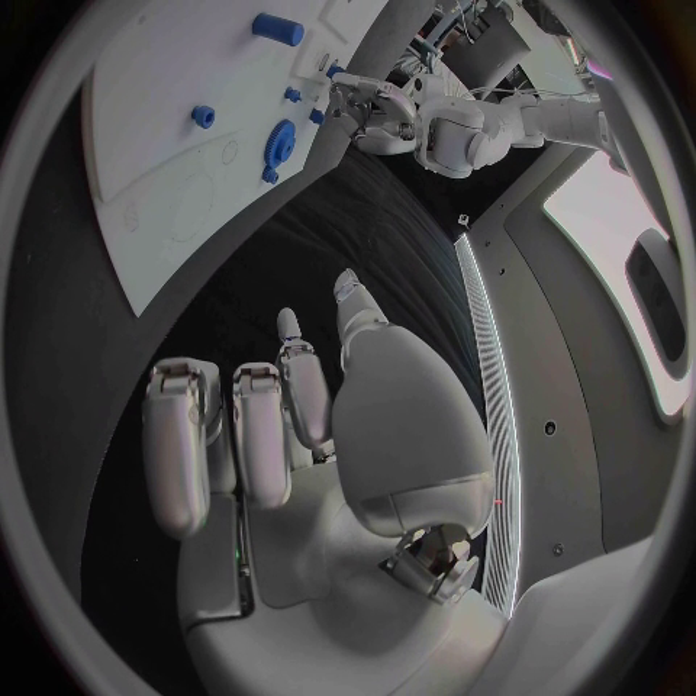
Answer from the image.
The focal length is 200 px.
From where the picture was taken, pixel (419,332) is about 100.5 centimetres away.
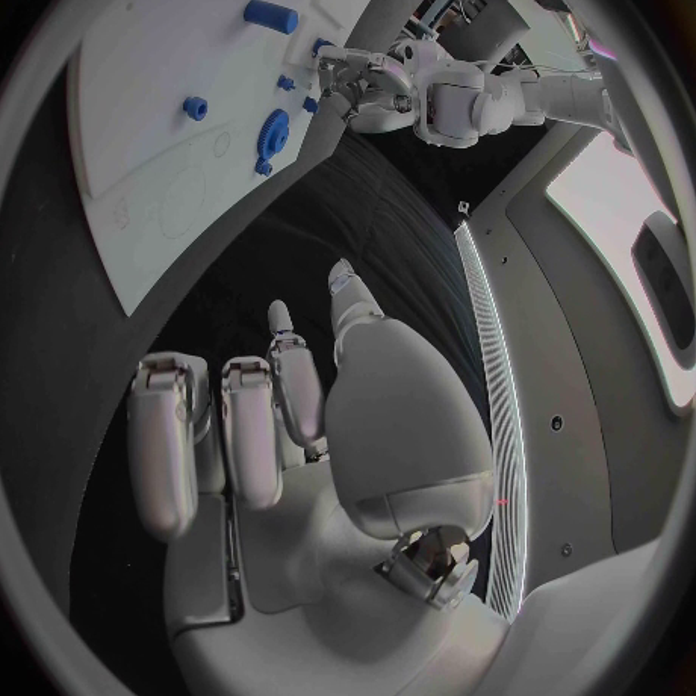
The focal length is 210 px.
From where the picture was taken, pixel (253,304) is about 53.6 centimetres away.
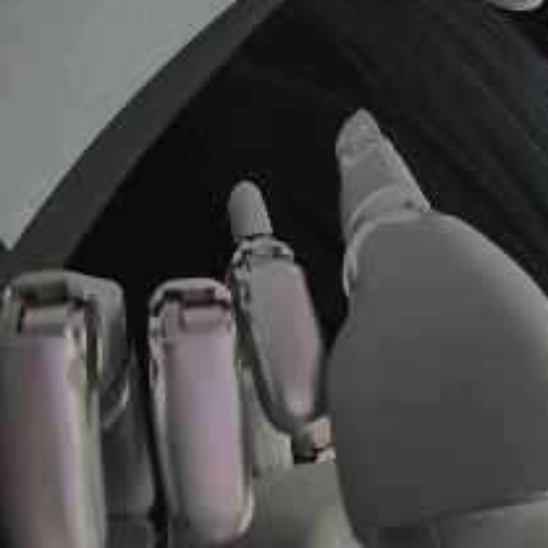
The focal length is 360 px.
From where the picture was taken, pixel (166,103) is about 30.8 centimetres away.
